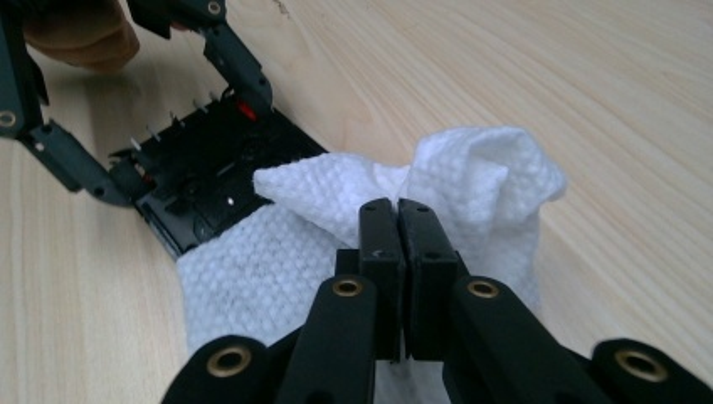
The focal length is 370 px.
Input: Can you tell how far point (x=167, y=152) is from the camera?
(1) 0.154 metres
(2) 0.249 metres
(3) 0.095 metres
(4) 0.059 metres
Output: (1)
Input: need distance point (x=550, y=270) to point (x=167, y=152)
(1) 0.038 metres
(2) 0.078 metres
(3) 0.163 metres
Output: (3)
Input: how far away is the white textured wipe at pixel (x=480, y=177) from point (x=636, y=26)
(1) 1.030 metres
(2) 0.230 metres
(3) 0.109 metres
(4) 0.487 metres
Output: (2)
